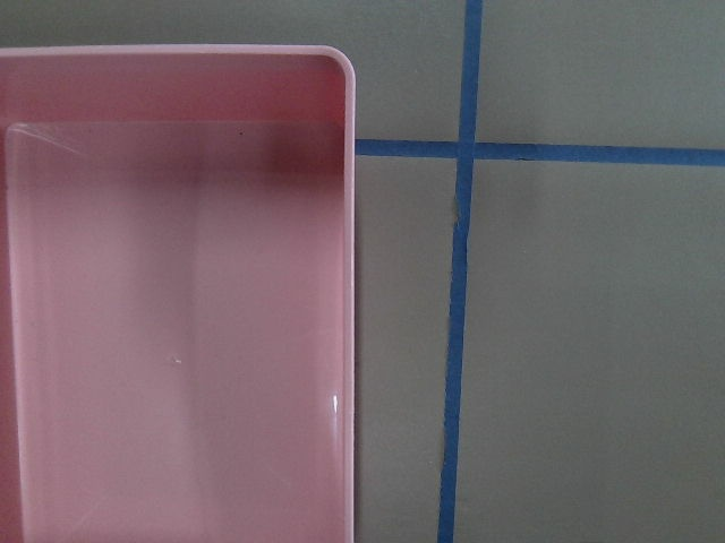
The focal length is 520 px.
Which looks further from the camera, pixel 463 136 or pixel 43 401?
pixel 43 401

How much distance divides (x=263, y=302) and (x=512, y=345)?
0.536ft

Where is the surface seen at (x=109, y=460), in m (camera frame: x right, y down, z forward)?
(-0.171, 0.129, 0.352)

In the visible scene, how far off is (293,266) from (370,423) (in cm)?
11.5

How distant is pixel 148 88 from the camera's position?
27.6cm

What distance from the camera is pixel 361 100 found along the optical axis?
0.330 metres

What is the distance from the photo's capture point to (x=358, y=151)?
0.332 m

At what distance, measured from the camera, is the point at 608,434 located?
339 mm

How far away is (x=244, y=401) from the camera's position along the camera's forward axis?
0.345 m

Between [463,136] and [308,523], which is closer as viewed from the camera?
[463,136]

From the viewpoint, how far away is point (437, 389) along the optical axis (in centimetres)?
34.1

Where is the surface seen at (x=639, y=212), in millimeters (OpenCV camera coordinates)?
(172, -36, 328)

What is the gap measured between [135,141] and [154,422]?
0.185 m

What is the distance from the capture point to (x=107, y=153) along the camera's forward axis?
336 millimetres

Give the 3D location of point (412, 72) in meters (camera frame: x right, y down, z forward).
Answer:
(0.031, -0.123, 0.327)

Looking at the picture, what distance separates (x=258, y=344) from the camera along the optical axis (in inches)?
13.46

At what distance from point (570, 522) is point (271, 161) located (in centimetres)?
30.6

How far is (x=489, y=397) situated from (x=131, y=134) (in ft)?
0.940

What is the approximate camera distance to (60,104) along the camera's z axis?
0.997 ft

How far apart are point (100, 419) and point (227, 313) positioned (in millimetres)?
113
